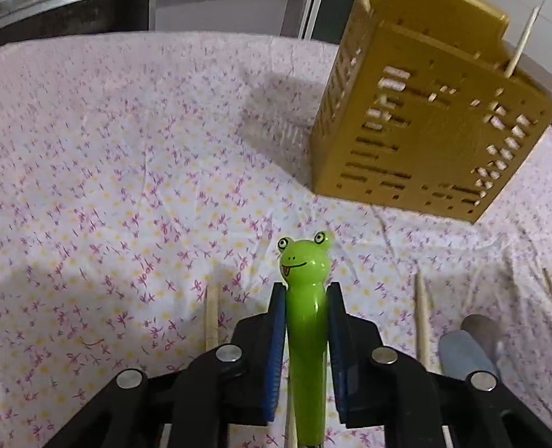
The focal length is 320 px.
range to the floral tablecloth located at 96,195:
19.3 centimeters
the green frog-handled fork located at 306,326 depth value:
10.7 centimeters
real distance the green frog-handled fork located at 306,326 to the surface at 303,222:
10.9 centimeters
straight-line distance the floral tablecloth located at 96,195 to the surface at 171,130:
8.3 centimeters
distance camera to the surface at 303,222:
21.0 centimeters
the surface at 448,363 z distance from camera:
16.1 centimeters
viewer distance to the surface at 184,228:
19.2 centimeters
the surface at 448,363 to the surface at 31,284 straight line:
25.2 centimeters
